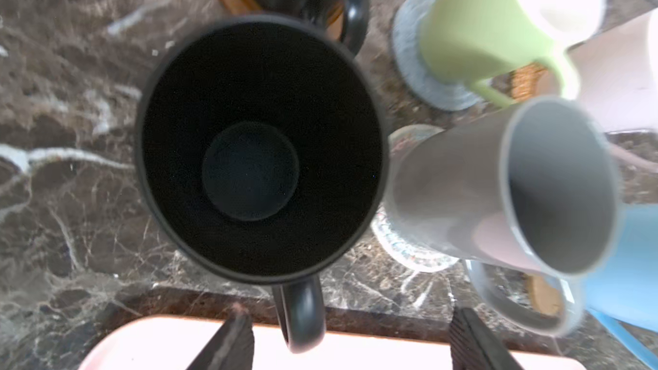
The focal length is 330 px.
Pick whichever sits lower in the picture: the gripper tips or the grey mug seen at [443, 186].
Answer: the gripper tips
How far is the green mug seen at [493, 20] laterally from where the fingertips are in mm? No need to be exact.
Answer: right: 87 millimetres
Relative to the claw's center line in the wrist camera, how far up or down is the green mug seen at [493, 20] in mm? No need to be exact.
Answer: up: 62 millimetres
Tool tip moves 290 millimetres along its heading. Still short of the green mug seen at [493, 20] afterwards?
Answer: no
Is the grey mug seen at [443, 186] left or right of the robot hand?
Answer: right
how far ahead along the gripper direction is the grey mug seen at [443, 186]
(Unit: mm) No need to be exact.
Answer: 84 millimetres
